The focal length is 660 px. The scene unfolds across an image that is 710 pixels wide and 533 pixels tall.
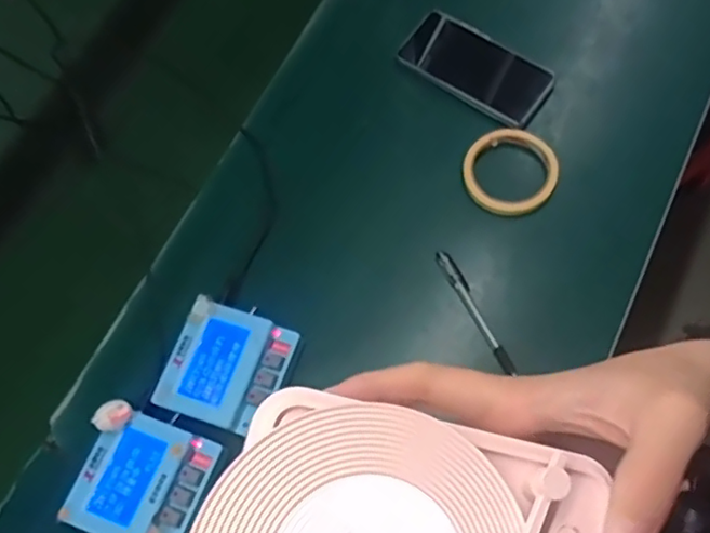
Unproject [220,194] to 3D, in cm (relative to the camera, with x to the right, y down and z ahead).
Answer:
(-13.3, -7.2, 68.4)

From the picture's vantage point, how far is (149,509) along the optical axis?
21.75 inches

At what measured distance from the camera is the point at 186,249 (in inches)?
25.98

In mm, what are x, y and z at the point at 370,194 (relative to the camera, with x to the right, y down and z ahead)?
(16, -75, 691)

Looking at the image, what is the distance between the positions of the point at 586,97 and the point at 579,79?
0.023m

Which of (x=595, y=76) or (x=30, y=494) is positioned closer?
(x=30, y=494)

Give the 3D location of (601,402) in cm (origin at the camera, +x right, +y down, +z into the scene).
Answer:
(8.7, 4.8, 22.7)

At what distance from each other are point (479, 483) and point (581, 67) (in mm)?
628

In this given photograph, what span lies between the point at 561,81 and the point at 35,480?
2.139 feet

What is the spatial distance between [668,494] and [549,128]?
55.5cm

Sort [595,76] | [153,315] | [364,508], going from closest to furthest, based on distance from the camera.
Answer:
[364,508]
[153,315]
[595,76]

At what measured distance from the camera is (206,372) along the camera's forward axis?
0.595 m

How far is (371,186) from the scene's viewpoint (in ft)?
2.275

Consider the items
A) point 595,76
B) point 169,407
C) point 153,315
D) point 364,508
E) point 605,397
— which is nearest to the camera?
point 364,508

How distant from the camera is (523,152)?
68.4cm

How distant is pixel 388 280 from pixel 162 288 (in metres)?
0.217

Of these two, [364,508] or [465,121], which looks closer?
[364,508]

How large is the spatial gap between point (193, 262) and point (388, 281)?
0.619 ft

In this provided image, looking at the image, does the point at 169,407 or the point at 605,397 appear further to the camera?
the point at 169,407

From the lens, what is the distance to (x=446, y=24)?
2.439 ft

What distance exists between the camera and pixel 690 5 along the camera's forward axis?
2.449 feet

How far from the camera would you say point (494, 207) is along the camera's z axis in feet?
2.167

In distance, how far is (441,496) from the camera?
0.200 meters
